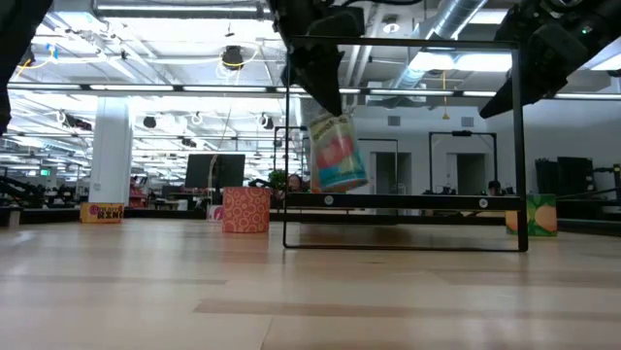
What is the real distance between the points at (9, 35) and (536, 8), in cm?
63.3
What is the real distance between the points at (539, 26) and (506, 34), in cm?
10.2
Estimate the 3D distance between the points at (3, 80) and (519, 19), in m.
0.648
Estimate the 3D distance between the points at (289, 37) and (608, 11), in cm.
37.0
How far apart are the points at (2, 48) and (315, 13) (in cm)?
37.9
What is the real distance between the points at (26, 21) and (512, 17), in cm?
61.0
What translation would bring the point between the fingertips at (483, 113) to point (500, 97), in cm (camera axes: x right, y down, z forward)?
1.1, -1.7, -2.0
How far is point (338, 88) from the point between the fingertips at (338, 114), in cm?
3.3
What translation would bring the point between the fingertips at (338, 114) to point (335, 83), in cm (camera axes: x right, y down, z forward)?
-0.5, -3.7, -1.8
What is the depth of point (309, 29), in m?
0.325
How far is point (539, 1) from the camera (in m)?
0.378
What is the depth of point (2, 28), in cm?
37.0
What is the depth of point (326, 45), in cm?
37.2
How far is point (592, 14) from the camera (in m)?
0.369
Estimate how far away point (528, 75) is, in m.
0.402
